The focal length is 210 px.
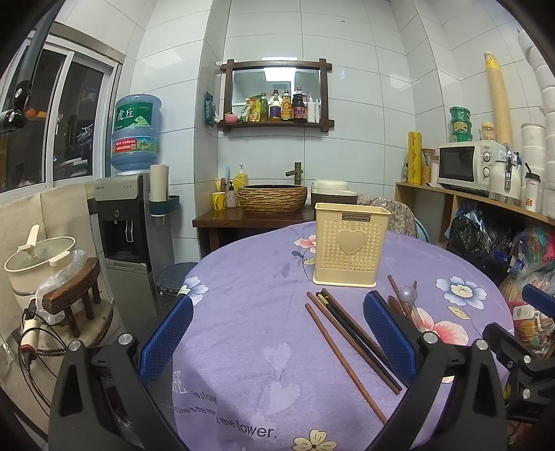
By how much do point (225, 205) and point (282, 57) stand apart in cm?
117.4

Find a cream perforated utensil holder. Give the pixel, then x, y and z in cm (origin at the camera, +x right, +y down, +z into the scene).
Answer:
(348,248), at (13.2, 2.9, 38.3)

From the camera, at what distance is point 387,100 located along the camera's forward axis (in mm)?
1214

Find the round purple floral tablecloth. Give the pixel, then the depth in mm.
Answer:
(249, 312), 331 mm

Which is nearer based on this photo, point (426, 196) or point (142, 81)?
point (142, 81)

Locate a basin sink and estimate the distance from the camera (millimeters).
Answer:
(272, 197), 1013 millimeters

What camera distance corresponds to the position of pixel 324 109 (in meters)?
1.243

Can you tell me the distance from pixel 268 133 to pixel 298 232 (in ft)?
2.952

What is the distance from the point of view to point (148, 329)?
2.73 inches

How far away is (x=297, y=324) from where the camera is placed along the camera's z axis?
303 millimetres

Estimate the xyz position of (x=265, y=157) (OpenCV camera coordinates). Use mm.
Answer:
(-82, -509, 1373)

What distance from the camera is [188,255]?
113.6cm

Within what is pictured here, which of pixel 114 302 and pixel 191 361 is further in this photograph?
pixel 114 302

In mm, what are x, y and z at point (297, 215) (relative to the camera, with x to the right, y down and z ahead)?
(100, -88, 1081)

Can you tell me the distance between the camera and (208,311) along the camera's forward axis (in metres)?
0.324

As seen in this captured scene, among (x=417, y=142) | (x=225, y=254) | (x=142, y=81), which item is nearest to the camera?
(x=225, y=254)

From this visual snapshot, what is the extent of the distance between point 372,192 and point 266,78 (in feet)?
3.680

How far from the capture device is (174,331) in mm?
81

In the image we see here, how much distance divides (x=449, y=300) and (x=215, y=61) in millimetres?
1673

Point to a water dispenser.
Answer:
(128, 214)

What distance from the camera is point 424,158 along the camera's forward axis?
113.2 cm
